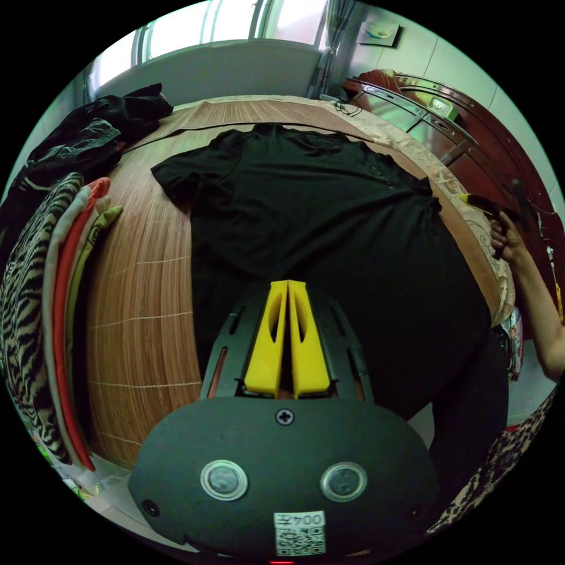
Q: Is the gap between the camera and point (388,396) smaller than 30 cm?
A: Yes
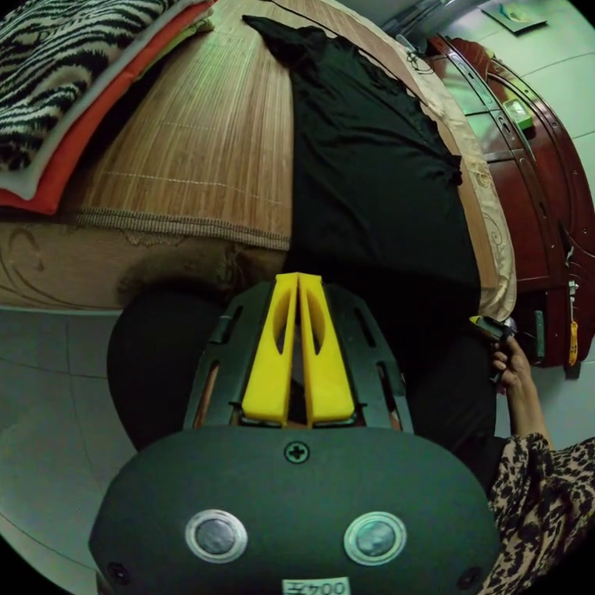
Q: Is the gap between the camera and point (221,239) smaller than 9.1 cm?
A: No
